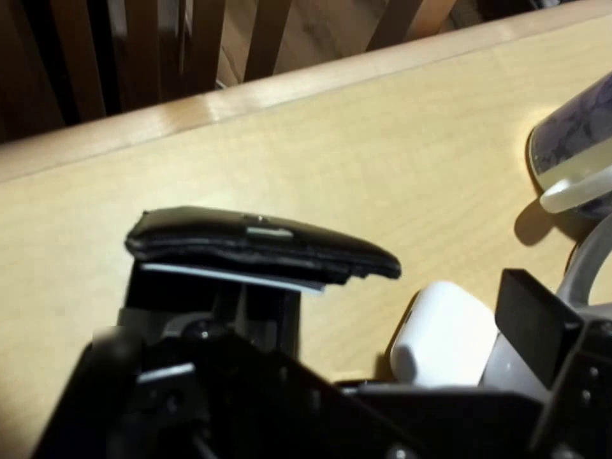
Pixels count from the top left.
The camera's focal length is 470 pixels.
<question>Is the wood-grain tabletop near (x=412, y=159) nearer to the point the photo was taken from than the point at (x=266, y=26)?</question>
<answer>Yes.</answer>
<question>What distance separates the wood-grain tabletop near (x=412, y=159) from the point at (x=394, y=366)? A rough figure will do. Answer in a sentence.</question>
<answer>The estimated distance from the point at (x=394, y=366) to the wood-grain tabletop near (x=412, y=159) is 13 cm.</answer>
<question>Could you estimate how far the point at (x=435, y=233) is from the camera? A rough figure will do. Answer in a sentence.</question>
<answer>The distance between the lens and the point at (x=435, y=233) is 28 cm.</answer>
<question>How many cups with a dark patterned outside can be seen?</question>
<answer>One</answer>
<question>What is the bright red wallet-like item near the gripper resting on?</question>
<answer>The wallet-like item is black, not bright red, and it is on or just above a black object by the gripper.</answer>
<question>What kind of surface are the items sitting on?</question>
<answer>A light wooden tabletop</answer>
